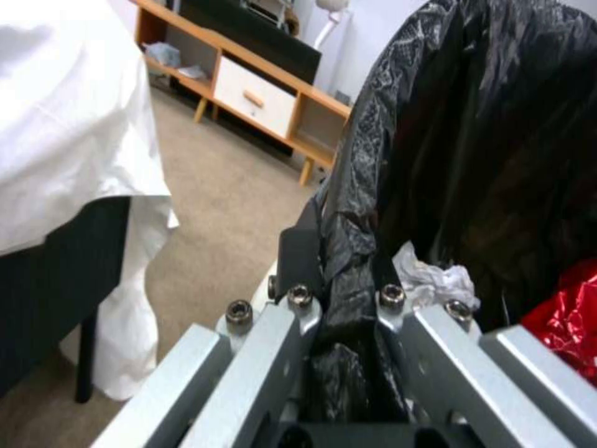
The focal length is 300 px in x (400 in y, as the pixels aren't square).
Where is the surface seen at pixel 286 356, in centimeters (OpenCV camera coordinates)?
(-0.3, 2.6, 7.9)

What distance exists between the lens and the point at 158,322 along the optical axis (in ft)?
2.422

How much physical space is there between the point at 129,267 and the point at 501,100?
573 millimetres

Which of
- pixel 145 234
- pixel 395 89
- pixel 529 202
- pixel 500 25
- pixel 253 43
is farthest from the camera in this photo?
pixel 253 43

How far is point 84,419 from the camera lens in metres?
0.539

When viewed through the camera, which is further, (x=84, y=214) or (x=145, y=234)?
(x=145, y=234)

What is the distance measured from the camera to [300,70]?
193.1cm

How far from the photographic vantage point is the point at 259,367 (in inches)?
2.75

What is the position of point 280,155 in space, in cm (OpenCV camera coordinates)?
(-11.9, -33.3, 202.7)

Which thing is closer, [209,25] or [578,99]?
[578,99]

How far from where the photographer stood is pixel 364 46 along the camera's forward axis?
14.490 ft

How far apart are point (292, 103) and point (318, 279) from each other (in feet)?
5.422

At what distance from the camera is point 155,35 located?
1.831 metres

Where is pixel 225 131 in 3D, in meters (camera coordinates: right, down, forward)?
(-0.466, -0.430, 1.922)

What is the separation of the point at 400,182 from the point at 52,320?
0.441m

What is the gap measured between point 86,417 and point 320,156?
1415mm

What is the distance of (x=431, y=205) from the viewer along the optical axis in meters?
0.205

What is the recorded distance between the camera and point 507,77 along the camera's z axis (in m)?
0.157

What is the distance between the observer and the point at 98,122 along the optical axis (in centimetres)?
32.7

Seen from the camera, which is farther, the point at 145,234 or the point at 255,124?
the point at 255,124

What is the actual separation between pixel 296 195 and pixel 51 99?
4.563ft

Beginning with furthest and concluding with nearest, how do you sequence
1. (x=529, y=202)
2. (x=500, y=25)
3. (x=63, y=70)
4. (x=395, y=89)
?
(x=63, y=70) → (x=529, y=202) → (x=500, y=25) → (x=395, y=89)

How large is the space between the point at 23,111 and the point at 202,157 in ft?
4.242
